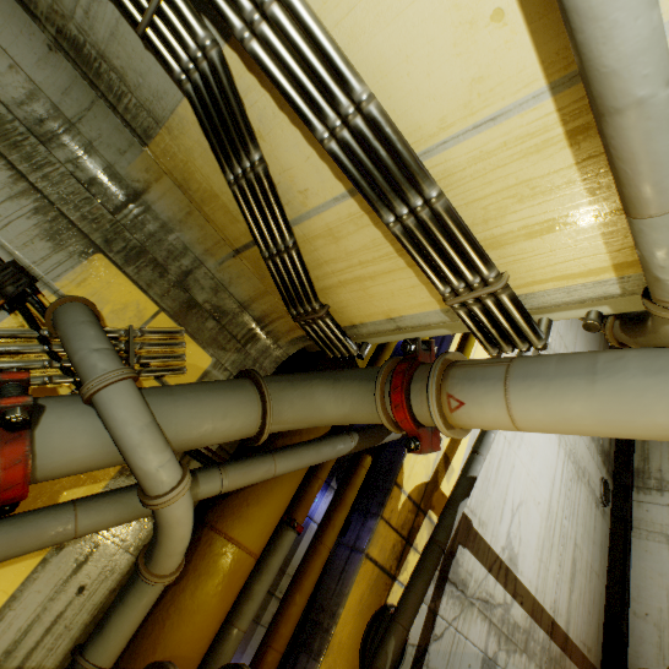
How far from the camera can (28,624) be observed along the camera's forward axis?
2.75 meters

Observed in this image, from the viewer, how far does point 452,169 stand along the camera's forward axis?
205cm

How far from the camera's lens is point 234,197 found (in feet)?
9.43

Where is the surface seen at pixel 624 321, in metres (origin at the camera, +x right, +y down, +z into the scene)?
(1.75, -0.08, 2.28)

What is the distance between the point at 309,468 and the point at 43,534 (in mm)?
2565

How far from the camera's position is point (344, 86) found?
186 centimetres

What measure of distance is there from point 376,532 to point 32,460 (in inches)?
154

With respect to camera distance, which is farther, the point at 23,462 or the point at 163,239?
the point at 163,239

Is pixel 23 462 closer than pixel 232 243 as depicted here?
Yes

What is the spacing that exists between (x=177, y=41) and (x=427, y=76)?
1.46 m

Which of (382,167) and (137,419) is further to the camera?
(137,419)

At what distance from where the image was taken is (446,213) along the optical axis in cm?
209

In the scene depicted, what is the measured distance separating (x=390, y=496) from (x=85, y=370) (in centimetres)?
404

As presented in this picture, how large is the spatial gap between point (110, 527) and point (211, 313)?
186 centimetres

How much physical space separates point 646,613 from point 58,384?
1384 centimetres

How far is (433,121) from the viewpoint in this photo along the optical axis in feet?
6.31

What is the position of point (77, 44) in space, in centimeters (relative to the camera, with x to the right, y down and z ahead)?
(-175, -198, 269)

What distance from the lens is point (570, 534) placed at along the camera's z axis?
30.4 feet

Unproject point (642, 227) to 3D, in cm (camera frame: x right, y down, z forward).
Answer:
(129, -45, 157)

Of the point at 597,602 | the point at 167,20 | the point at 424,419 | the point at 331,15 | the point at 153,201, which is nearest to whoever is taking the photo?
the point at 331,15

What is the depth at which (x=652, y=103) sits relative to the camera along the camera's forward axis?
1.27 m

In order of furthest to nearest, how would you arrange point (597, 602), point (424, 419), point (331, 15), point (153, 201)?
point (597, 602) > point (153, 201) > point (424, 419) > point (331, 15)

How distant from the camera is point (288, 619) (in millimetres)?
4086
